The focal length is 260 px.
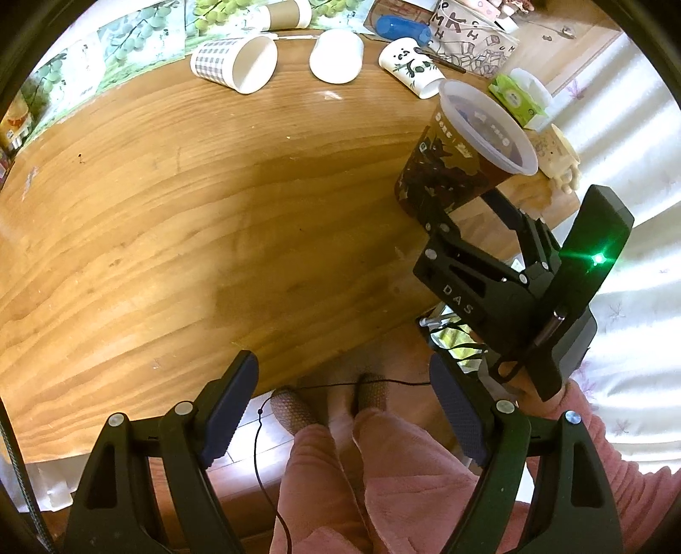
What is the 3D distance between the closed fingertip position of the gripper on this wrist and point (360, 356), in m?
0.824

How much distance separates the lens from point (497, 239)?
0.834 ft

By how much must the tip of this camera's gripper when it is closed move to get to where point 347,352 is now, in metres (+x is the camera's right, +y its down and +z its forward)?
(0.004, 0.012, 0.050)

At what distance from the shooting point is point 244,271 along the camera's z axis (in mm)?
174

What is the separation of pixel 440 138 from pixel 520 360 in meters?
0.145

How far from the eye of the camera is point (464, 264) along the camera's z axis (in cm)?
14.9

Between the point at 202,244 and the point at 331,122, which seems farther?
the point at 331,122

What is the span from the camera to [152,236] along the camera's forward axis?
0.522ft

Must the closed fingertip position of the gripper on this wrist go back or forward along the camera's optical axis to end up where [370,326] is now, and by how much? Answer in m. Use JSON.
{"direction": "forward", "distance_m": 0.058}

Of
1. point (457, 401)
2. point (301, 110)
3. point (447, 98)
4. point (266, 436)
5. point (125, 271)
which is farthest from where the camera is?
point (266, 436)

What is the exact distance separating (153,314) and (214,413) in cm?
11.9

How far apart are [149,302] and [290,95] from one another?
0.824ft

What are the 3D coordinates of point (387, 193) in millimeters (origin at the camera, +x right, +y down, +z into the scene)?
(41, -82, 225)

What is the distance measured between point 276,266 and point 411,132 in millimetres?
225

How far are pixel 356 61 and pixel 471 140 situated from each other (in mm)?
220

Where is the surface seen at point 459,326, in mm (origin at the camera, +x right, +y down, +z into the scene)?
(405, 143, 826)

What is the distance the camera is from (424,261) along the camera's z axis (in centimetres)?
13.8

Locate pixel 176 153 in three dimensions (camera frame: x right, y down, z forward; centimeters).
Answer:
(-14.9, -11.8, 18.0)

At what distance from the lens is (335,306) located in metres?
0.185

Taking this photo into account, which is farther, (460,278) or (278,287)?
(278,287)

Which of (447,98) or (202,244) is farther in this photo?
(202,244)

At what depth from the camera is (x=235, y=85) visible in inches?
7.60

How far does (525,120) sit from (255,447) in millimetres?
1211

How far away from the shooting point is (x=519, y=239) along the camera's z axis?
0.600ft

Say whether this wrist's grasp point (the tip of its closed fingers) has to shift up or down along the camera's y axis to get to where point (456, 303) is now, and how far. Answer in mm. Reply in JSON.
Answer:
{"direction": "up", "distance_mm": 24}

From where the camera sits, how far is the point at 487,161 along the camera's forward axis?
130 millimetres

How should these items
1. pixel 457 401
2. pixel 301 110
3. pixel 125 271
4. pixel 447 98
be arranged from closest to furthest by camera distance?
pixel 457 401
pixel 447 98
pixel 125 271
pixel 301 110
